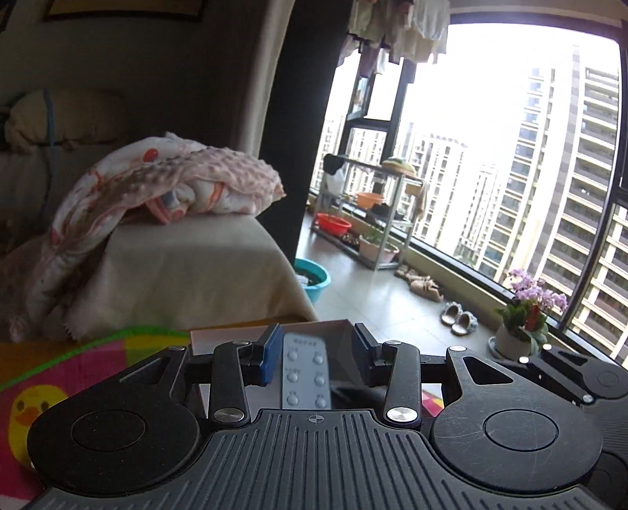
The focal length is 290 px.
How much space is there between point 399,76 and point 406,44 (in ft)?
2.702

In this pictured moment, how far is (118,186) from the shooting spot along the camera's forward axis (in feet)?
1.109

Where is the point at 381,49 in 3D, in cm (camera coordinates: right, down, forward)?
(46.6, -145.6, 162.4)

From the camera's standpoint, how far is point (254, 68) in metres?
0.591

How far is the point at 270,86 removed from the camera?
2.150 feet

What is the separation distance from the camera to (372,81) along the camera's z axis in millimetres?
2340

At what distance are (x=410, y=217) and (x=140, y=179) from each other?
85.11 inches

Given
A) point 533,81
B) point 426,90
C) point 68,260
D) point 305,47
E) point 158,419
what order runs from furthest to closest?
point 426,90 > point 533,81 > point 305,47 > point 68,260 > point 158,419

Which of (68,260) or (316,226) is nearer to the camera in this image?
(68,260)

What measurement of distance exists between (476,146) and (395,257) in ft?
3.849

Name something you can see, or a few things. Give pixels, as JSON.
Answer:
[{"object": "open box", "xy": [236, 337]}]

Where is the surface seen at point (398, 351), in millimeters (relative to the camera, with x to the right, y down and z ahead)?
(27, 30, 90)

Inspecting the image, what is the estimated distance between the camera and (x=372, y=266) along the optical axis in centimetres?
226.5

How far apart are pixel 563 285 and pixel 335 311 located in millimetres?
1700

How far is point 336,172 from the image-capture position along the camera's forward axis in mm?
2617

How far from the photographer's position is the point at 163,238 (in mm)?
345

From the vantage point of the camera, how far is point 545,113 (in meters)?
1.487

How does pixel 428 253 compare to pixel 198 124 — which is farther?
pixel 428 253
